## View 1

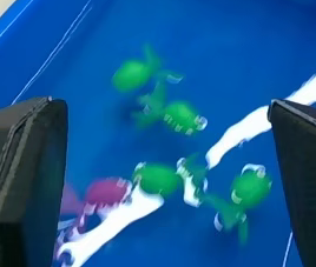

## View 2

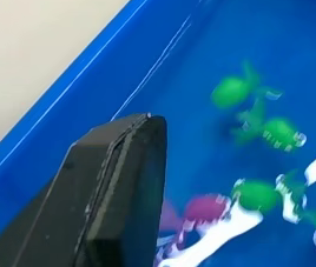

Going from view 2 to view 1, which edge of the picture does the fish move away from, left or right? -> right
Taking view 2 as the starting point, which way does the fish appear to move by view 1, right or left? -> left
